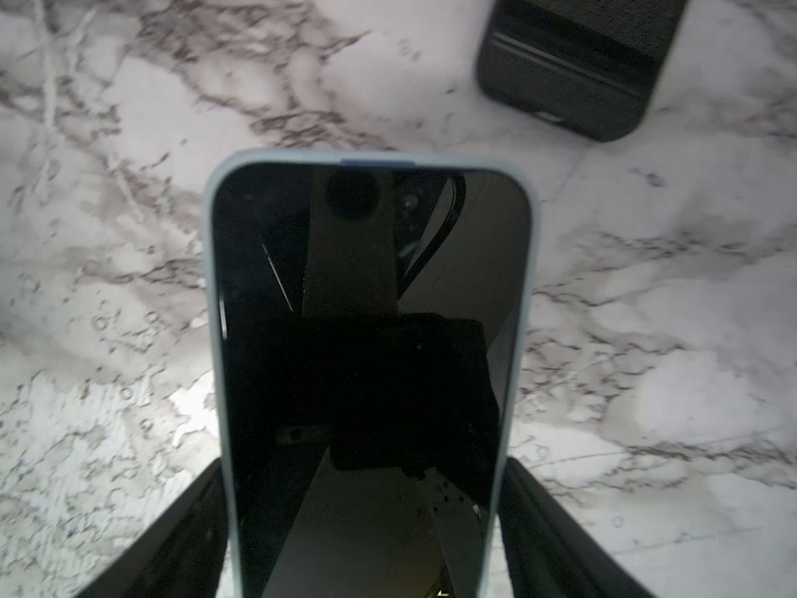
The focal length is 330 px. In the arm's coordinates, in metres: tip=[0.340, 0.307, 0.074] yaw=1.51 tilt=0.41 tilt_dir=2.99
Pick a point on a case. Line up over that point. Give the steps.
Case: pixel (576, 68)
Going straight down, the gripper lands at: (359, 397)
Error right in the picture ≈ 0.087 m
Error up in the picture ≈ 0.131 m
Picture right, in the arm's axes = (cos(yaw), sin(yaw)) = (cos(1.51), sin(1.51)) = (0.061, 0.998)
Picture up, in the arm's axes = (-sin(yaw), cos(yaw)) = (-0.998, 0.061)
Move = error right × picture right + error up × picture up = 0.087 × (0.061, 0.998) + 0.131 × (-0.998, 0.061) = (-0.125, 0.095) m
Goal = tip + move = (0.340, 0.307) + (-0.125, 0.095) = (0.215, 0.402) m
Length of the move = √((-0.125)² + 0.095²) = 0.157 m
Lined up before moving (within 0.02 m)? 0.157 ≥ 0.02, so no
